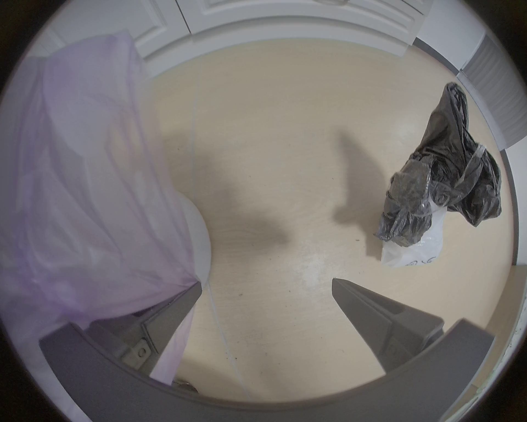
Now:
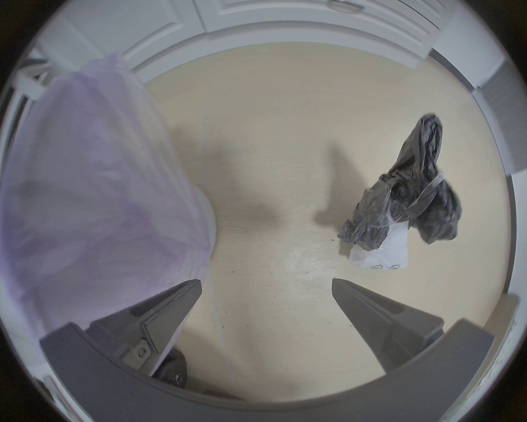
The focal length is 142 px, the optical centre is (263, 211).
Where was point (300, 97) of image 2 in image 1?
[296, 85]
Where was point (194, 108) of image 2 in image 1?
[180, 108]
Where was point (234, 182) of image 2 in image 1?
[231, 183]
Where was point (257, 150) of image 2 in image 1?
[255, 144]
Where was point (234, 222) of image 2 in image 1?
[236, 233]
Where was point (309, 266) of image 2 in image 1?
[334, 276]
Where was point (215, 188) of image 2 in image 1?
[209, 193]
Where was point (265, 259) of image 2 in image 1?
[280, 275]
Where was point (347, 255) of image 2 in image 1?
[378, 256]
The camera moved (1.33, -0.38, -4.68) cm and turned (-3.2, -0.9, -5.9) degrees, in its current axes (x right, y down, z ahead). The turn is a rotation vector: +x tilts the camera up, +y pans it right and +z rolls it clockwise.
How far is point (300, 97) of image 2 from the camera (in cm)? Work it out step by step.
Match in image 1: (296, 85)
Lens distortion: too large to triangulate
Depth by eye ≈ 24.7 cm
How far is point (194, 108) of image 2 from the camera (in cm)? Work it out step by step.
Match in image 1: (180, 108)
Lens distortion: too large to triangulate
Depth by eye ≈ 27.0 cm
